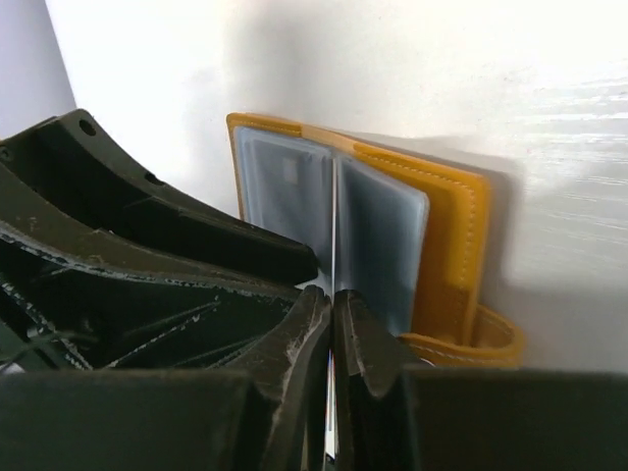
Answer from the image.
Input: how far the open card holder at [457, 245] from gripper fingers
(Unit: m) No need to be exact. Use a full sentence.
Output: The straight-line distance between the gripper tips and the open card holder at [457, 245] is 0.04 metres.
